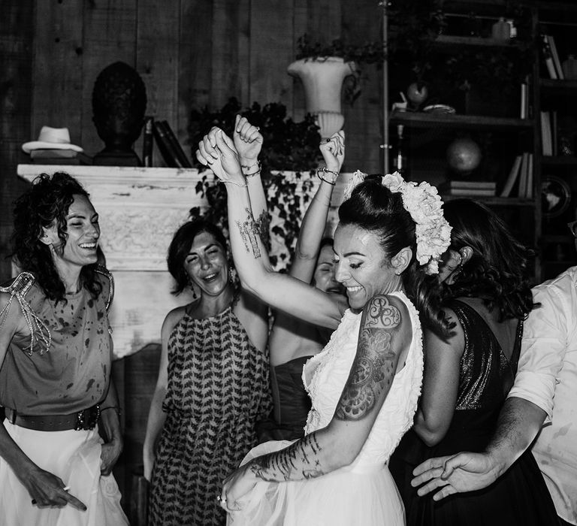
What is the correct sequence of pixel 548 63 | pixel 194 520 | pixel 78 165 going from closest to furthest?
pixel 194 520 < pixel 78 165 < pixel 548 63

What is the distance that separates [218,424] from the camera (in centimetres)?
239

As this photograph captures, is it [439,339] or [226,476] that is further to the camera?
[226,476]

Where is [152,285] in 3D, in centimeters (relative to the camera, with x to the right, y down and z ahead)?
(-66, 11, 338)

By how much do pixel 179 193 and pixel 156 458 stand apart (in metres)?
1.34

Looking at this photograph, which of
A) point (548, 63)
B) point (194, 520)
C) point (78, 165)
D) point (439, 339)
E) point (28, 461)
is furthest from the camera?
point (548, 63)

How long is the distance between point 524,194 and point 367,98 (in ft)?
3.40

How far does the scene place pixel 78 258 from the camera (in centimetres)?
223

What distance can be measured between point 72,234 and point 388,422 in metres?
1.26

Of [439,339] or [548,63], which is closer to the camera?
[439,339]

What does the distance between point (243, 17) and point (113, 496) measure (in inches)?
101

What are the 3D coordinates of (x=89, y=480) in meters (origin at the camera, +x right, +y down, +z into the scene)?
(-0.61, 0.67, 2.14)

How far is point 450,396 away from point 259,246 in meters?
0.59

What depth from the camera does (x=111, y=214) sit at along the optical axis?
3.29m

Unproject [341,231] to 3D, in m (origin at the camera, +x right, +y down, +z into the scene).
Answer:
(0.12, -0.07, 1.53)

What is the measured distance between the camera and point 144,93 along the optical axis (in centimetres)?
336

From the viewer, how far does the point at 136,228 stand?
3.33 meters

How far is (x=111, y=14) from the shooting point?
3613 mm

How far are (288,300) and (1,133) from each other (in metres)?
2.43

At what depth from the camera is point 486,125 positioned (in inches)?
153

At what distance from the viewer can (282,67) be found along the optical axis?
12.3ft

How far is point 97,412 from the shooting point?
7.39 ft

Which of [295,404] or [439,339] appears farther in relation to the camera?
[295,404]
